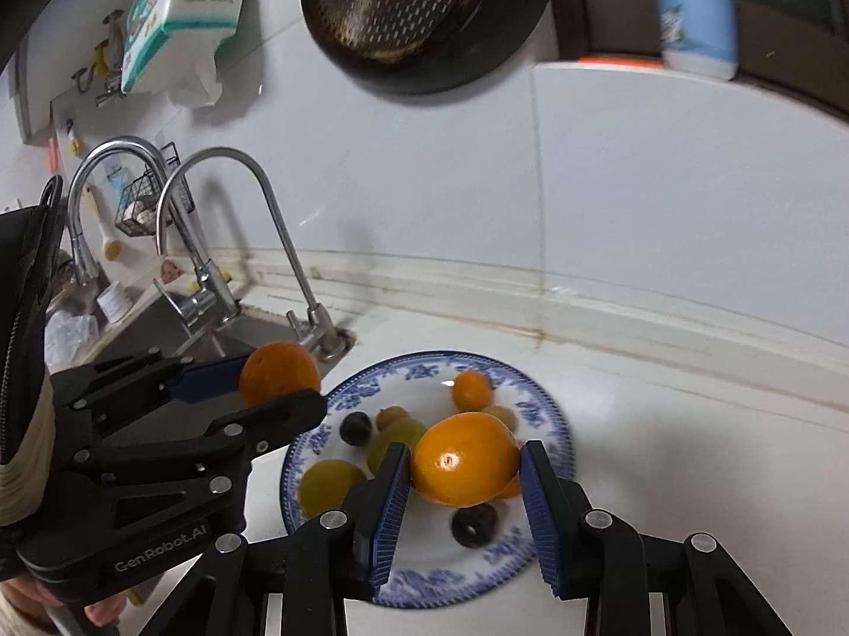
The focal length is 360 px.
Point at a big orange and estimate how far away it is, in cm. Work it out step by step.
Location: (464, 459)
Endpoints: (414, 486), (512, 437)
Apparent size = sqrt((512 - 414)^2 + (486 - 437)^2) = 110 px
Physical size: about 3.7 cm
Distance from the camera = focal length * physical size / apparent size = 360 * 3.7 / 110 = 12.1 cm
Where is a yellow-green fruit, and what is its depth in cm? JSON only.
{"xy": [326, 483], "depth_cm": 20.5}
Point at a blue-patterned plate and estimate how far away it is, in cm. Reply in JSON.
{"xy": [434, 574], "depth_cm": 18.8}
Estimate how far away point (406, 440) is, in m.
0.223
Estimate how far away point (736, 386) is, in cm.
26.4
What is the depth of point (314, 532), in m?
0.071
